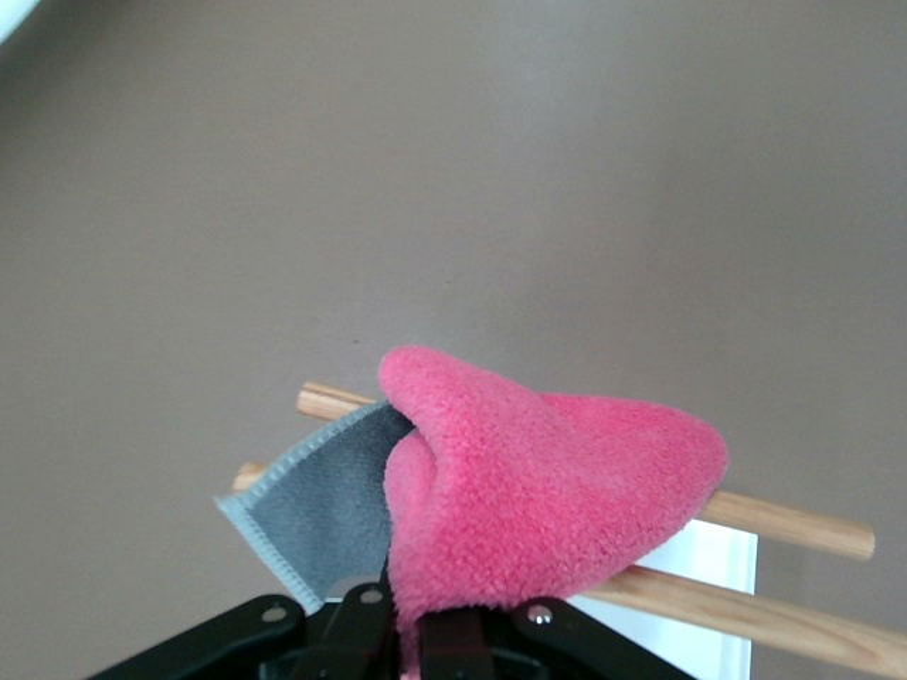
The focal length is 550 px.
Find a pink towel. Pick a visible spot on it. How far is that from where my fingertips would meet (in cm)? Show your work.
Where the fingertips would meet: pixel (423, 553), depth ≈ 16.4 cm
Pink towel: pixel (527, 495), depth ≈ 13.0 cm
Ahead = object depth - fingertip depth = 13.0 - 16.4 = -3.4 cm
Right of the fingertips ≈ 2.7 cm
Down from the fingertips ≈ -2.7 cm
Total distance = sqrt(ahead^2 + right^2 + down^2) = sqrt((-3.4)^2 + 2.7^2 + (-2.7)^2) = 5.1 cm
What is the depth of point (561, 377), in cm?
33.7
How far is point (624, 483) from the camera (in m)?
0.145
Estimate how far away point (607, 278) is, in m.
0.363
